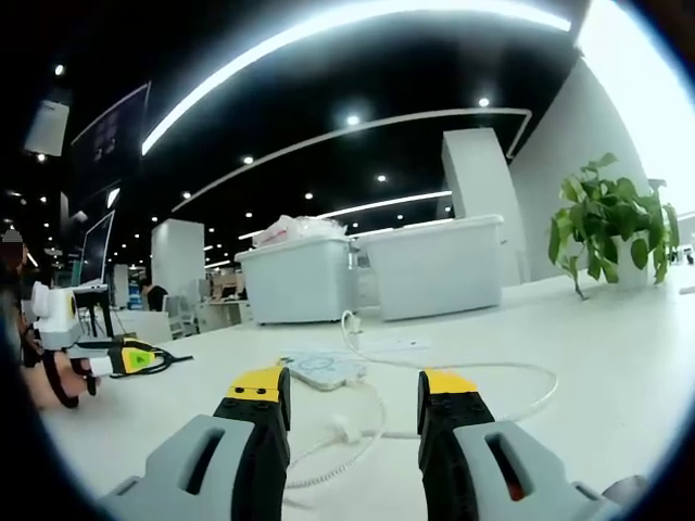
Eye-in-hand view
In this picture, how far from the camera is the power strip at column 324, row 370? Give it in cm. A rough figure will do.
29

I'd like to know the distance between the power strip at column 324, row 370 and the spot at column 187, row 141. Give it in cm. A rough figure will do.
361

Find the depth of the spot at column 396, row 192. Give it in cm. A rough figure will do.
508

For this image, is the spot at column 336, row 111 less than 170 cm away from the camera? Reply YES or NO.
NO

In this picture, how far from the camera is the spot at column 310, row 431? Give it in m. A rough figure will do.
0.16

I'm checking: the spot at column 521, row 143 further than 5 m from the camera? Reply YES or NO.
NO

